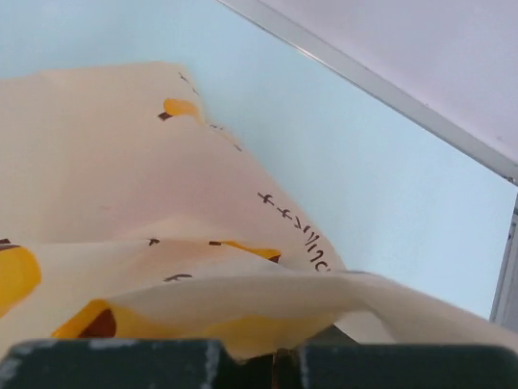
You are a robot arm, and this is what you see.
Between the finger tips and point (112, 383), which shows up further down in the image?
point (112, 383)
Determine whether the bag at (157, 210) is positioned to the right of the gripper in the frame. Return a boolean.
false
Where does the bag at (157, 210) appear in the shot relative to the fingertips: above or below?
above
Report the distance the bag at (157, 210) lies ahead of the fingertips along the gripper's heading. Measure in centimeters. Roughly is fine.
~10 centimeters
